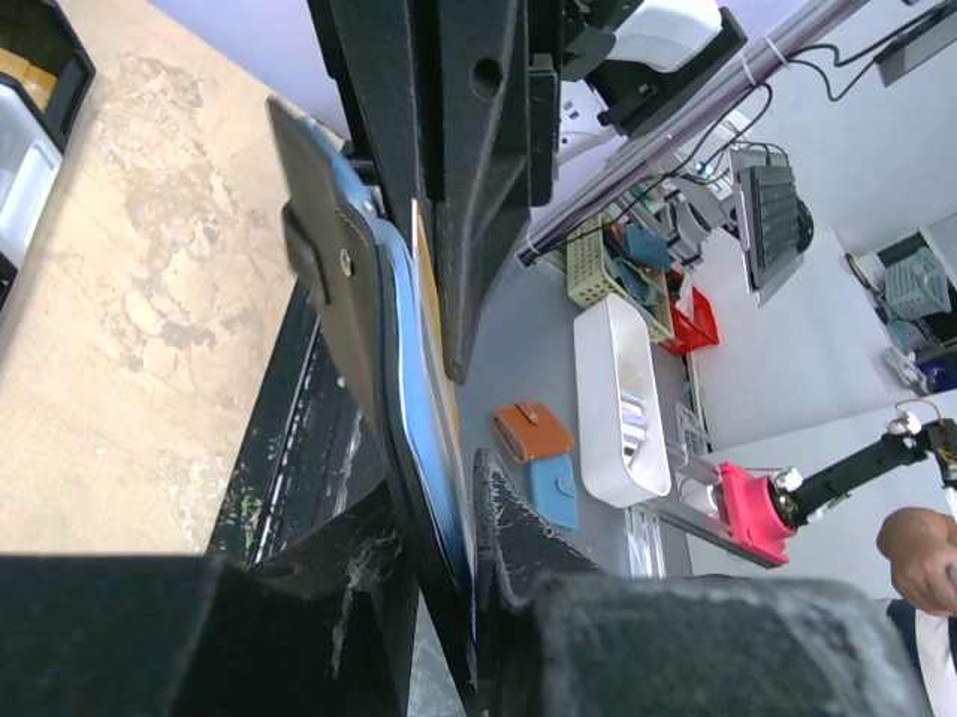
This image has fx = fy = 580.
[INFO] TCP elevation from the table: 38.1cm.
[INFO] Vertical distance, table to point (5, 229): 5.0cm.
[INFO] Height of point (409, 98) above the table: 41.3cm.
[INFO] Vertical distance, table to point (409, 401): 41.6cm.
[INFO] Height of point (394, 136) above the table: 40.5cm.
